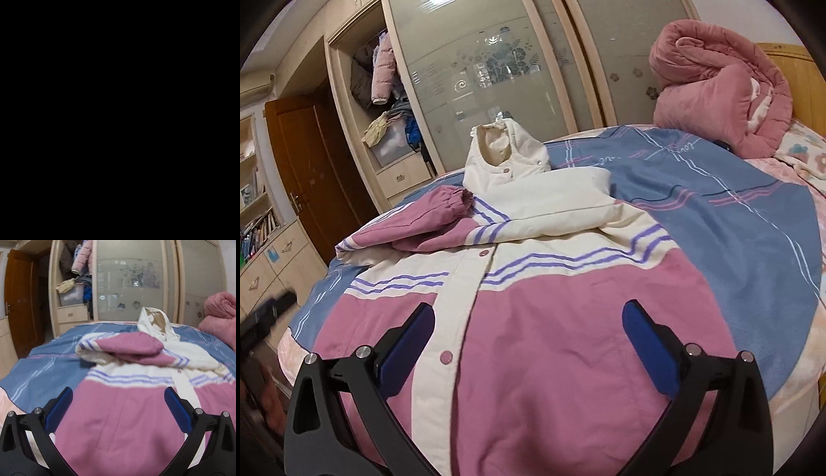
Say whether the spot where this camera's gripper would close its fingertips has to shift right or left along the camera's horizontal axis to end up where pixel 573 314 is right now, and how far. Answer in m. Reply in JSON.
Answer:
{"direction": "right", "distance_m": 0.036}

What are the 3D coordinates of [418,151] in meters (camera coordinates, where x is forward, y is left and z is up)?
(1.203, 0.690, 0.544)

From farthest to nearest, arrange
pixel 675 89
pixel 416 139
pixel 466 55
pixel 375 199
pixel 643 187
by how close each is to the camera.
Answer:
pixel 375 199
pixel 416 139
pixel 466 55
pixel 675 89
pixel 643 187

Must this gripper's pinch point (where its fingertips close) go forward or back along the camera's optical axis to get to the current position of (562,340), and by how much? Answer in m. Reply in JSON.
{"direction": "forward", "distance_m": 0.044}

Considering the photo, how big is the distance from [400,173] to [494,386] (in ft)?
4.962

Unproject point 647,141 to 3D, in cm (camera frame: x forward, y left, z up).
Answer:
(66.7, -41.5, 34.7)

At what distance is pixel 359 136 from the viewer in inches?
44.13

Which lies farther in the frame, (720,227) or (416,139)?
(416,139)

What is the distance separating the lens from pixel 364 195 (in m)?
2.034

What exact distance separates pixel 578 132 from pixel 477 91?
571 mm

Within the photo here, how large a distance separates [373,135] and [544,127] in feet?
3.604

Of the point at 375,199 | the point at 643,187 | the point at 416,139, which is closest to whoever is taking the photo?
the point at 643,187

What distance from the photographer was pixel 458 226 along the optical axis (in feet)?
1.188

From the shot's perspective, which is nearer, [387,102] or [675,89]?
[675,89]

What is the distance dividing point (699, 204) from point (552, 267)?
0.792ft

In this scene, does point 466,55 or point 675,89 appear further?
point 466,55

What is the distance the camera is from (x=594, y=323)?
0.171 meters

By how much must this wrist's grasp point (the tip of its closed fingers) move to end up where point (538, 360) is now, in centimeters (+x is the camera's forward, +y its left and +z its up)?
(4.1, -0.6, -6.5)

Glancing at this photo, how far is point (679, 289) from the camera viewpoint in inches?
6.38

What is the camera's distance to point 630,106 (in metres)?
0.973

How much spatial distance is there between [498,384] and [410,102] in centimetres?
138.2

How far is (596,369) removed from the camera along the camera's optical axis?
145 mm

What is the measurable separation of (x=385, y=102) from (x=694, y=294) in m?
1.590

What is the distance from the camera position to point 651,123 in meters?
1.012

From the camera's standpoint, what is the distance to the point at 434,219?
361 mm

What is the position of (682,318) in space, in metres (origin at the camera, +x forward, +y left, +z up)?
(0.143, -0.123, -0.064)

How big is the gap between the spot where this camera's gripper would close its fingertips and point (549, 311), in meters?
0.074
